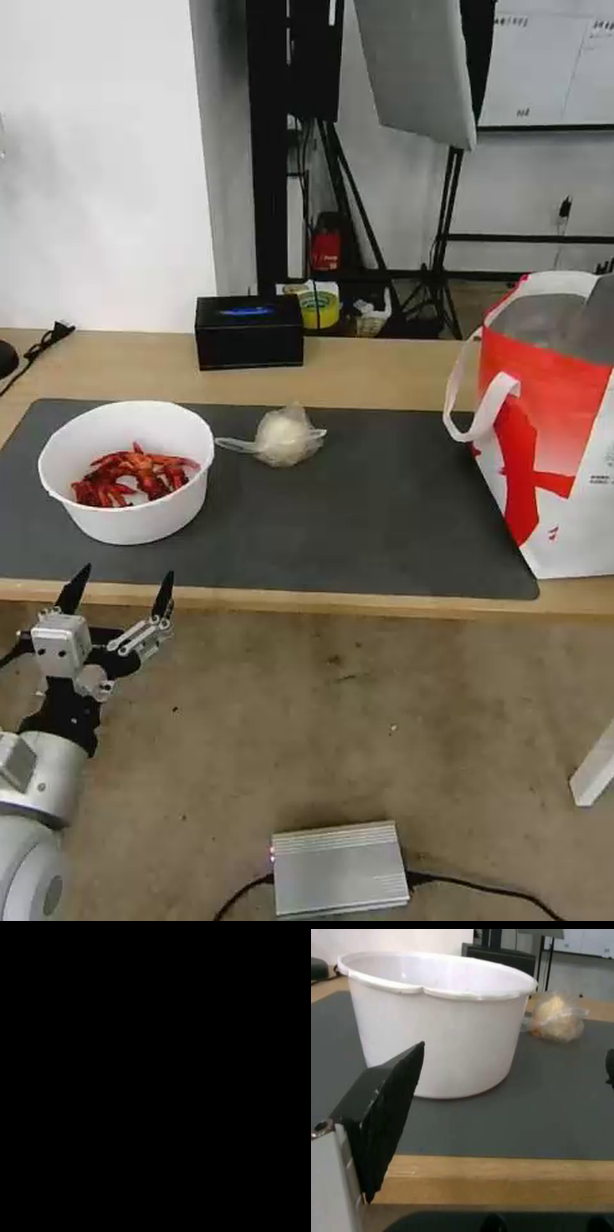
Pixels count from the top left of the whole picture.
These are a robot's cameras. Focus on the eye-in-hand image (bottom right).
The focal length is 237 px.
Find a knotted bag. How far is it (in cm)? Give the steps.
Location: (554, 1019)
Edges: (533, 1010), (583, 1022)
Size in the image = √((583 - 533)² + (1022 - 1010)²) = 51 px
Actual size ≈ 9.4 cm
Depth = focal length · actual size / size in the image = 237 · 9.4 / 51 = 43.7 cm
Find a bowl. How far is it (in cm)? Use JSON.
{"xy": [442, 1027], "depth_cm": 20.8}
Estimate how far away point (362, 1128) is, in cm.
7.6
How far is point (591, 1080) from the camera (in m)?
0.329
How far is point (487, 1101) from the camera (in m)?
0.262
